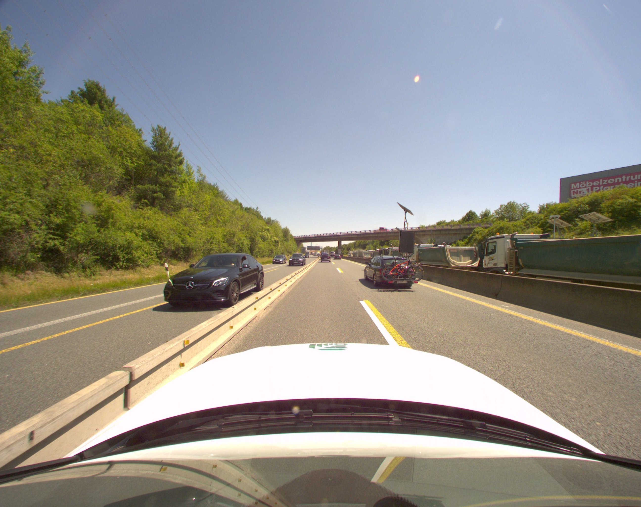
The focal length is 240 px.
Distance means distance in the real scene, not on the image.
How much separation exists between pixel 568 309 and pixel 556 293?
528 millimetres

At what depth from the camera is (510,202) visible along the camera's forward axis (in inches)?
2529

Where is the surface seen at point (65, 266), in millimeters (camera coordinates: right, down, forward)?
(-13022, 713, 12051)

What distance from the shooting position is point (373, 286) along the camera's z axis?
11.3 meters

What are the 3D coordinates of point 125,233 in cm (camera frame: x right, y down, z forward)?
(-1305, -120, 1571)

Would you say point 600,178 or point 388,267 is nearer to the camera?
point 388,267

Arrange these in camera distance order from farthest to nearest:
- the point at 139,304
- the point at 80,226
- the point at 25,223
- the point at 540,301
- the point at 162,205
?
the point at 162,205 → the point at 80,226 → the point at 25,223 → the point at 139,304 → the point at 540,301

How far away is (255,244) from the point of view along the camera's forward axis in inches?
1692

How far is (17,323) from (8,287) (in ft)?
19.4

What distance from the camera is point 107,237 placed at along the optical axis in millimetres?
12935

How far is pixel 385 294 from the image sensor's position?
8879 mm

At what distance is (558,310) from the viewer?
6009 mm

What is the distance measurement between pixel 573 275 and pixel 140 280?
19464 millimetres

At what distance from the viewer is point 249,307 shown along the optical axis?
561 cm

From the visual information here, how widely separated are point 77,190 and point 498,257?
21940mm

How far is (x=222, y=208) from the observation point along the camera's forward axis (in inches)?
1454

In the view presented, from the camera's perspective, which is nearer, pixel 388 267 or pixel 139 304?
pixel 139 304

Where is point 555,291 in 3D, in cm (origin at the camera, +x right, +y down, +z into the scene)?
(605, 102, 629)

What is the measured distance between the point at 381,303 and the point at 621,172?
96.6 meters

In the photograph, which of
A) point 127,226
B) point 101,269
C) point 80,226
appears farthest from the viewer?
point 127,226

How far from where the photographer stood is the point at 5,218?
8980 millimetres

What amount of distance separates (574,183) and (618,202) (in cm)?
5360

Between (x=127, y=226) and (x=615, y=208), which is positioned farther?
(x=615, y=208)
